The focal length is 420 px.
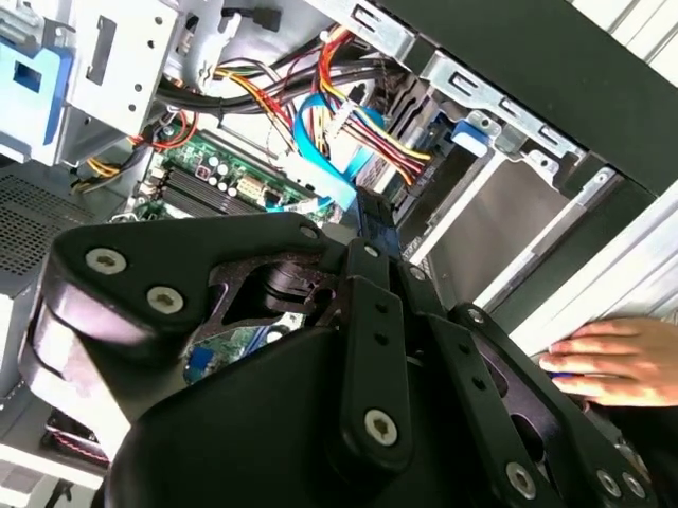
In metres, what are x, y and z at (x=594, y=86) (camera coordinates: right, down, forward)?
(0.103, -0.067, 0.166)

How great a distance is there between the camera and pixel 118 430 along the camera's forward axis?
0.064 meters

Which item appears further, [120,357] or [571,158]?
[571,158]

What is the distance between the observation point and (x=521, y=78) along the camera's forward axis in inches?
6.54

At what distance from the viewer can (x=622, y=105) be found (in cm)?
16.9

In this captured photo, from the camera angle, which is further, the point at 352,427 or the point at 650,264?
the point at 650,264

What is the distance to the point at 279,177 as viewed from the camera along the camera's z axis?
0.365m

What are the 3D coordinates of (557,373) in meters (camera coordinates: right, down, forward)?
(0.233, 0.128, 0.440)

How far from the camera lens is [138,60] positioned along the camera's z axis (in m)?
0.179

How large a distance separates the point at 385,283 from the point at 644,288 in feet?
1.397

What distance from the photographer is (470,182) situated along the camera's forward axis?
0.211 m

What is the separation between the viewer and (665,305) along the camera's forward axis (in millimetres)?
427

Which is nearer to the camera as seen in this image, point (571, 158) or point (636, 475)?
point (636, 475)

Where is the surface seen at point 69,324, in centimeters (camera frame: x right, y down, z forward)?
(-4.4, 1.2, 6.9)

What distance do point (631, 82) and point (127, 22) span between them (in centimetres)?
20.6

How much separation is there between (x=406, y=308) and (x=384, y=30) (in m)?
0.114

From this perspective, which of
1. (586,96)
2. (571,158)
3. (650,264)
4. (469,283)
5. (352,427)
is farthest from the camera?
(650,264)

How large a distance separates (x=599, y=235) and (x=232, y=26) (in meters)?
0.243

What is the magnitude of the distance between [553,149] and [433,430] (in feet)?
0.503

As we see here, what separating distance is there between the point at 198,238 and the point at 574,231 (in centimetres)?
18.1

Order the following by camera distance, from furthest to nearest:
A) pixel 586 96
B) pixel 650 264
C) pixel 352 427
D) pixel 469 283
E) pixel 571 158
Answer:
pixel 650 264
pixel 469 283
pixel 571 158
pixel 586 96
pixel 352 427

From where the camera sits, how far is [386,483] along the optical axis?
0.061m

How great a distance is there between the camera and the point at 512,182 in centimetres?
29.8
